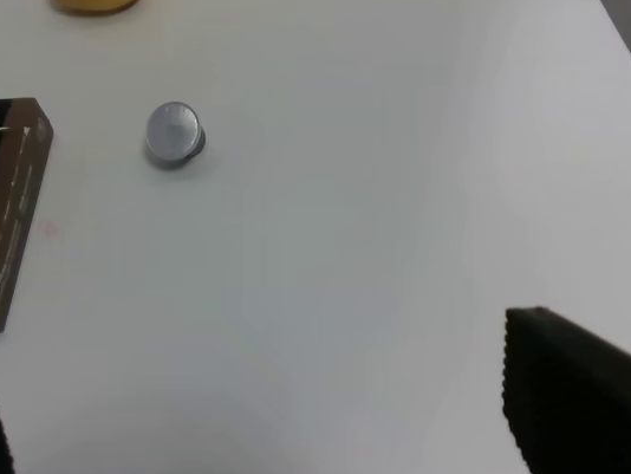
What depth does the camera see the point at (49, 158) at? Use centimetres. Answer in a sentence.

From the lens, the point at (49, 158) is about 44.6 cm away.

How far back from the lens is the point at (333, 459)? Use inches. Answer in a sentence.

From the lens, the point at (333, 459) is about 13.0 in away.

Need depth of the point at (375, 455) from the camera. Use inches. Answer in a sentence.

Measured from the camera, the point at (375, 455) is 13.0 in away.

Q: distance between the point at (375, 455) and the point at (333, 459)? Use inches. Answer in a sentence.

The segment joining the point at (375, 455) and the point at (333, 459) has a length of 0.7 in.

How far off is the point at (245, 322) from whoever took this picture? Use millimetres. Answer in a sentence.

The z-distance from the camera to the point at (245, 322) is 373 mm.

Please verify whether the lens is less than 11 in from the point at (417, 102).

No

